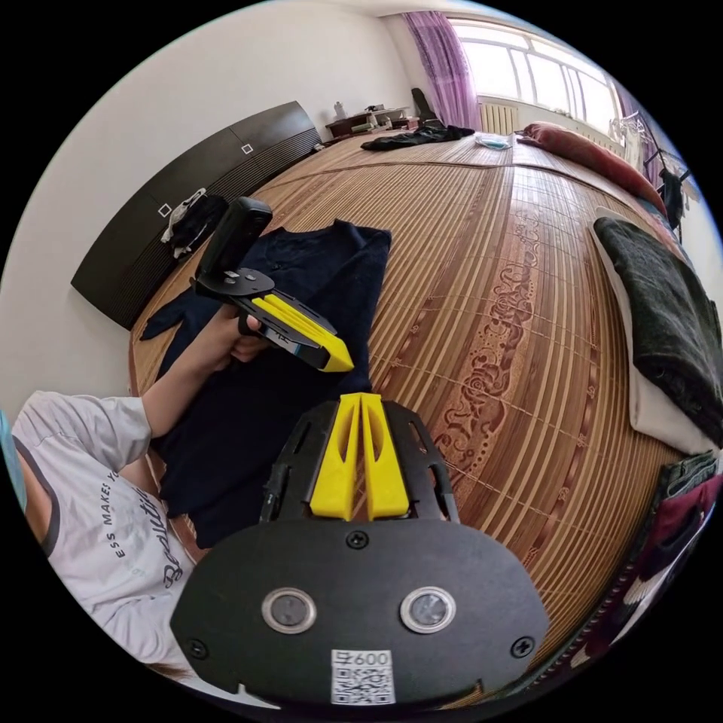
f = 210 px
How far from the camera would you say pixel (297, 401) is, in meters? 0.264 m
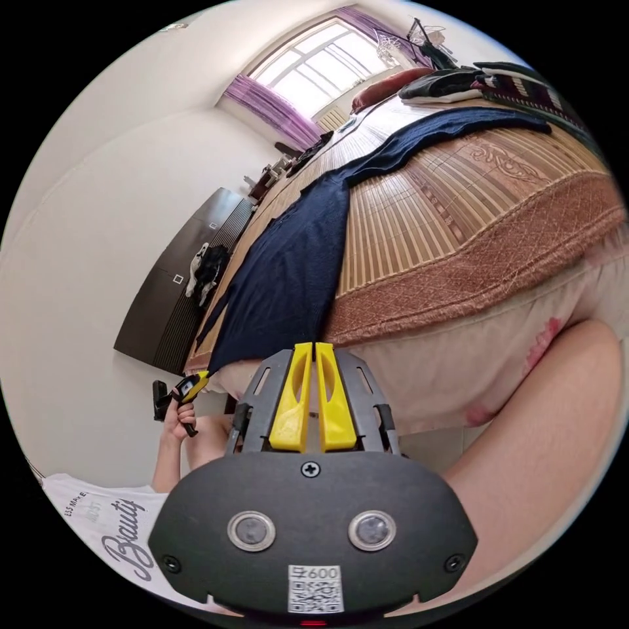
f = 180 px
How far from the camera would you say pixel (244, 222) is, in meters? 2.204 m
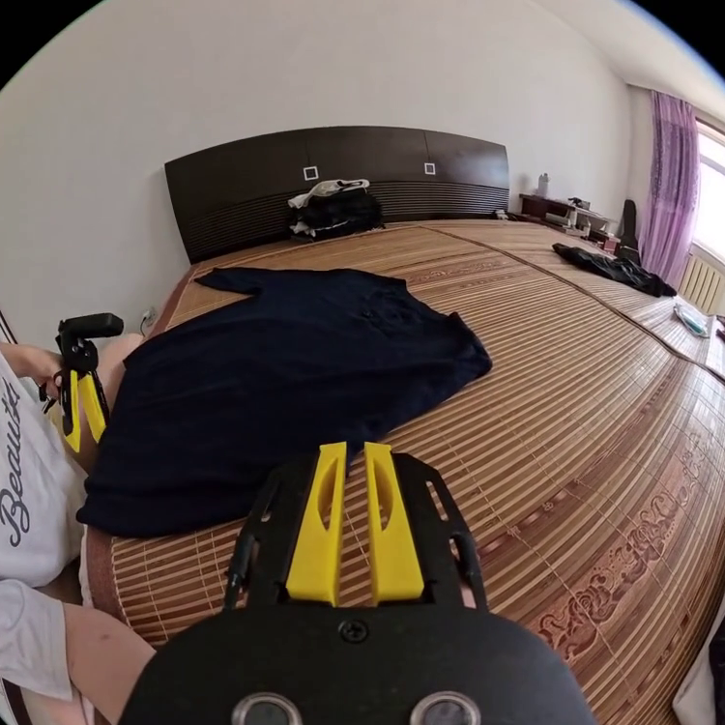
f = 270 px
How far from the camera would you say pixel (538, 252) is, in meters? 0.991 m
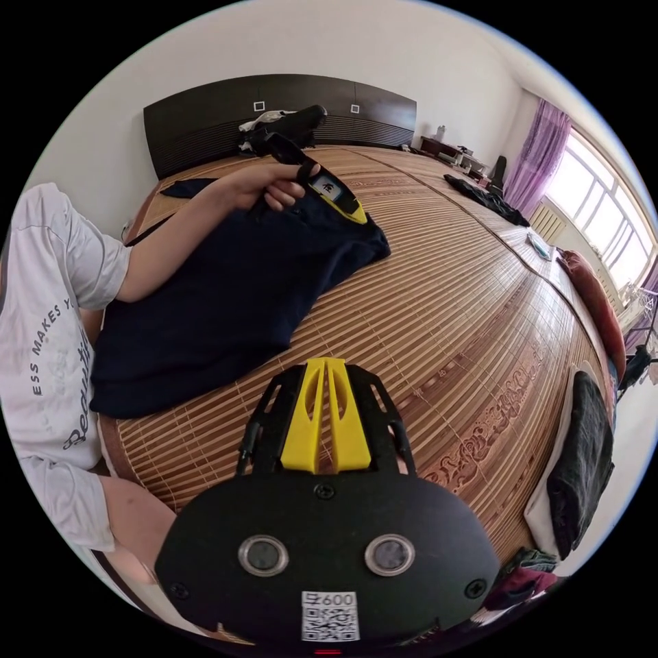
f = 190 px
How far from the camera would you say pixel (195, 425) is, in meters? 0.201 m
